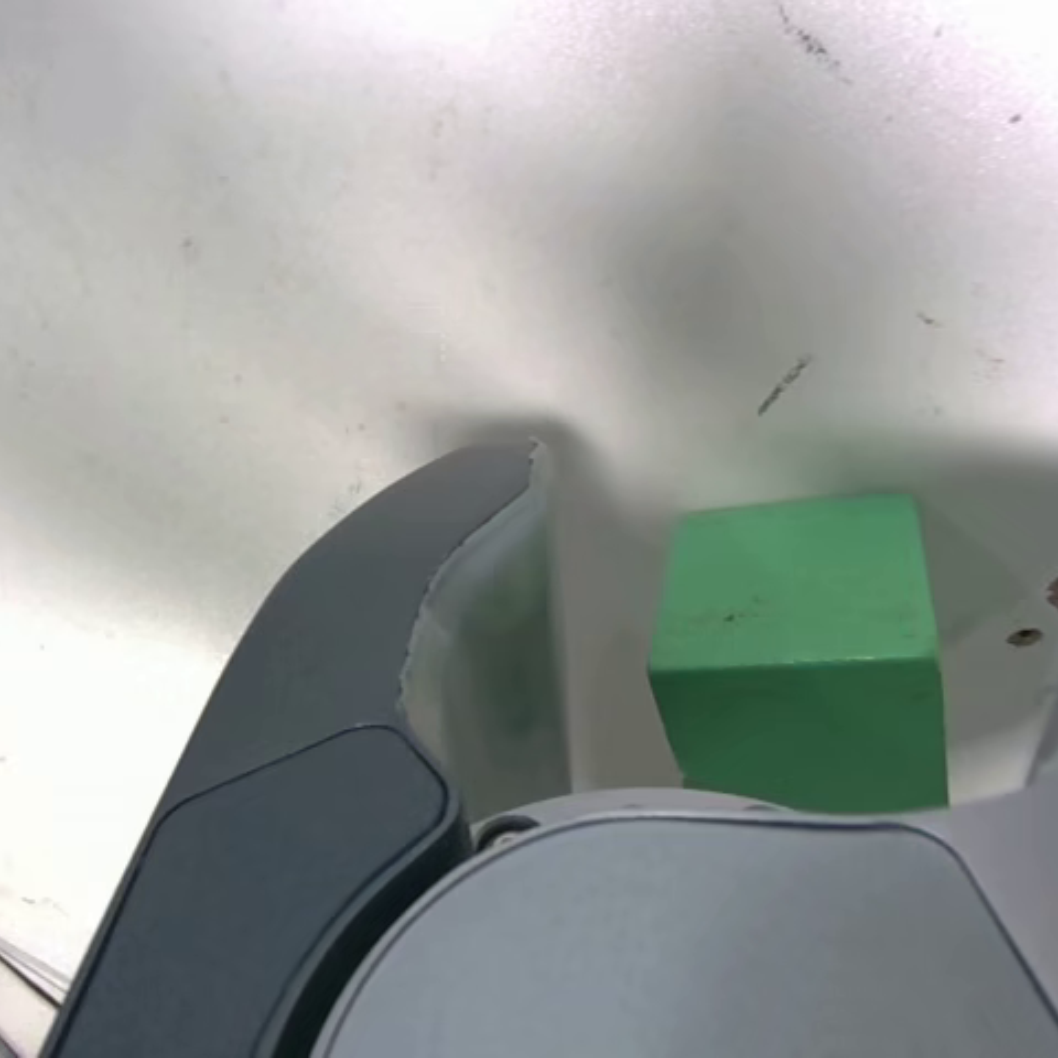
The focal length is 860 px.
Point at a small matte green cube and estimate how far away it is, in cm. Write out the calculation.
Position in the image: (794, 660)
Opposite edges: (650, 671), (938, 649)
Apparent size = sqrt((938 - 650)^2 + (671 - 649)^2) = 289 px
True size ≈ 3.7 cm
Depth = focal length * true size / apparent size = 860 * 3.7 / 289 = 11.0 cm
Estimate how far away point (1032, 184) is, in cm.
11.2
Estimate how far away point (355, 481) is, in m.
0.170
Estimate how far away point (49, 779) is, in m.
0.274
